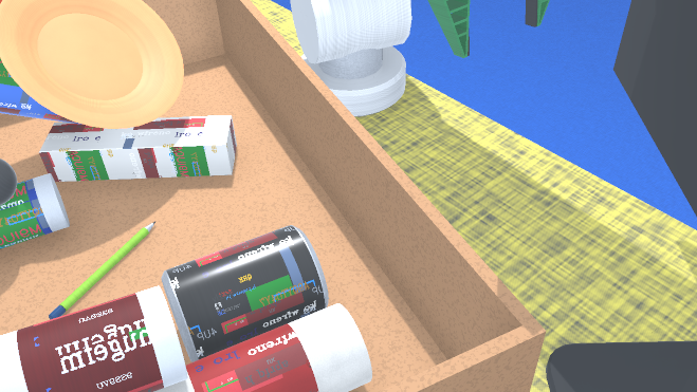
Prompt: Estimate how far from the lens the plate at (89,51) is.
Response: 632 mm

Prompt: Quick check: how far is the pen at (99,273) from the plate at (89,51)?
Response: 214 mm

Prompt: For this photo, is point (12,69) or point (353,352) closer to the camera?
Response: point (353,352)

Prompt: I'd like the distance from the camera to the pen at (99,273).
Response: 575 mm

Prompt: How far does the camera sit from point (565,240)?
Response: 601 mm

Prompt: What's the camera's distance to point (272,42)?
Response: 652 mm

Prompt: What's the 3D distance point (353,352) to point (565,240)?
Response: 247 mm

Prompt: Where along the depth axis is point (655,254), counting from the camera?
Response: 586 mm

